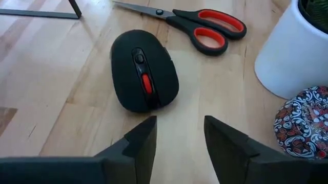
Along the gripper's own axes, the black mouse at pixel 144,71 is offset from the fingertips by 29mm left, 24mm up and 52mm forward.
